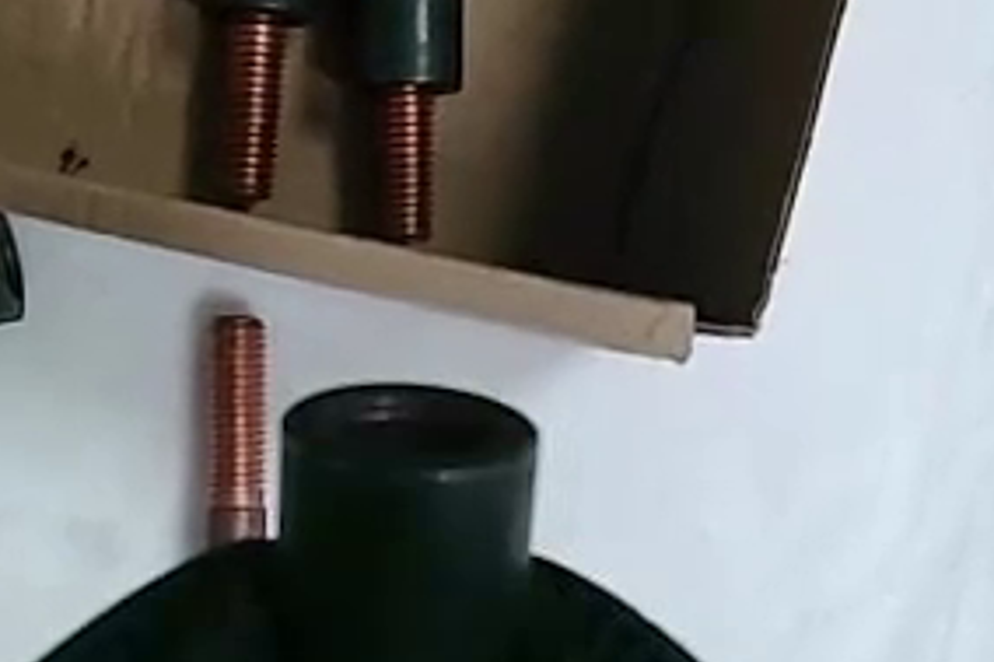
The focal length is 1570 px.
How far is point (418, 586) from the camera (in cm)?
12.4
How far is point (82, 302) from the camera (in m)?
0.244
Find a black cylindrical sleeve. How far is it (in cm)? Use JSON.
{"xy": [407, 520], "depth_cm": 12.2}
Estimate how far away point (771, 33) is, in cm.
20.7
